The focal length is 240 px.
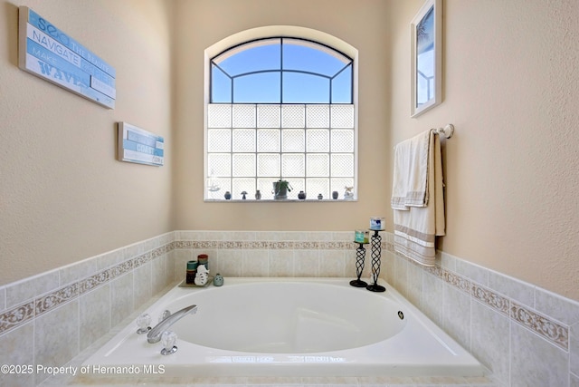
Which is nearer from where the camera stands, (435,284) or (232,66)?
(435,284)

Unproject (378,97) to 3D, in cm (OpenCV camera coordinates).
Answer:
(75, -81, 206)

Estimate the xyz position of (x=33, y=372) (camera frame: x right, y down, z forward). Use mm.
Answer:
(-930, 652, 889)

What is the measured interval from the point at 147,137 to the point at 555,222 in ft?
6.54

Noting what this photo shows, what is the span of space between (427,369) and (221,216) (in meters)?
1.63

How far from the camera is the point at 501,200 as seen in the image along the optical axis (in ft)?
3.05

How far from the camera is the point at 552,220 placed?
2.44ft

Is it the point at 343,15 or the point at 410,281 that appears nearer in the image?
the point at 410,281

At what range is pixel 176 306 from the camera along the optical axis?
64.1 inches

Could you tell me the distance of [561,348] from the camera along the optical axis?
0.72 m

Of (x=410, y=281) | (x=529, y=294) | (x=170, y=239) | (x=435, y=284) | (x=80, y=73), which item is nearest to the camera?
(x=529, y=294)

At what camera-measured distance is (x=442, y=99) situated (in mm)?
1301

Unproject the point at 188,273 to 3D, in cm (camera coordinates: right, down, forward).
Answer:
(-78, 61, 188)

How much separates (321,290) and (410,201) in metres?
0.94

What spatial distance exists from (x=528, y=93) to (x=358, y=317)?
1556 millimetres

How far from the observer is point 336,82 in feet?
7.56

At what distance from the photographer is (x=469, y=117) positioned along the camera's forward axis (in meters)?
1.10

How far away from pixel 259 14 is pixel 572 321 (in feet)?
8.40

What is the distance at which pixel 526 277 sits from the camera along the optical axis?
828 millimetres

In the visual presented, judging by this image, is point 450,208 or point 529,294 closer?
point 529,294

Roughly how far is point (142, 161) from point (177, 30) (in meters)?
1.27

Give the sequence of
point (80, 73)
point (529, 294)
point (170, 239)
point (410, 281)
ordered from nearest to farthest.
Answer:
point (529, 294)
point (80, 73)
point (410, 281)
point (170, 239)

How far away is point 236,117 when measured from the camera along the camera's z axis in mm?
2268
